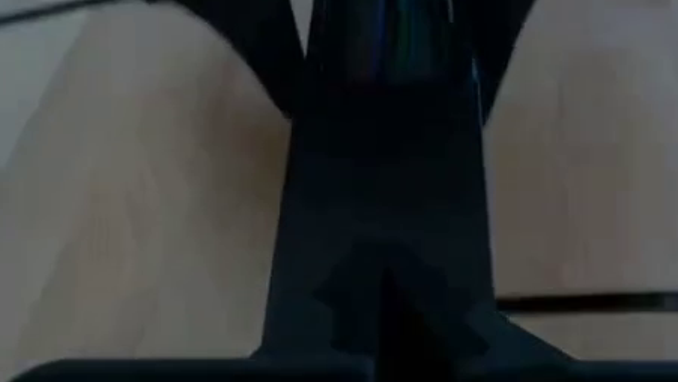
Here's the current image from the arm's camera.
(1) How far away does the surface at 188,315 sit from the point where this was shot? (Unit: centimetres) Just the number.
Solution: 15.9
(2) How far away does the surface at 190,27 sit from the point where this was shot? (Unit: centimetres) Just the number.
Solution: 20.9
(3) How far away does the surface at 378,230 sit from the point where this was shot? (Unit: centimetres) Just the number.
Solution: 11.4
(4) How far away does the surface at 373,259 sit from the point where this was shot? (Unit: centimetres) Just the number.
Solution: 9.2
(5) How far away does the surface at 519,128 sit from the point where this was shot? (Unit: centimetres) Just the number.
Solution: 17.4
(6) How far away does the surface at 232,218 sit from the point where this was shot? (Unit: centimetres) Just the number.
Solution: 17.1
